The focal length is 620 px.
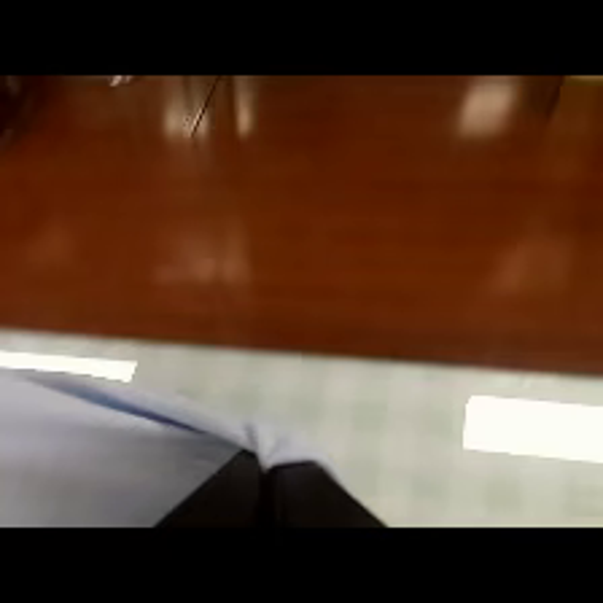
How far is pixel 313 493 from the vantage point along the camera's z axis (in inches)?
5.87

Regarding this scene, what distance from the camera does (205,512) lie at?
0.137 metres
